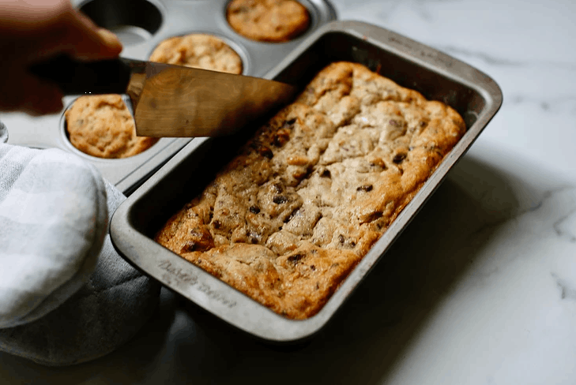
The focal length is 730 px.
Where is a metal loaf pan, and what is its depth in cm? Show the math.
Pixel: (218, 151)
Endpoints: (155, 277), (455, 59)
Size in the image = sqrt((455 - 155)**2 + (277 - 59)**2) = 371 px
Physical size ~ 22.0 cm
Depth = focal length * physical size / size in the image = 730 * 22.0 / 371 = 43.3 cm
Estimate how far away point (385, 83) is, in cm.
50.3
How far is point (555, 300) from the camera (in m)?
0.45
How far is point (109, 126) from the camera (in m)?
0.51
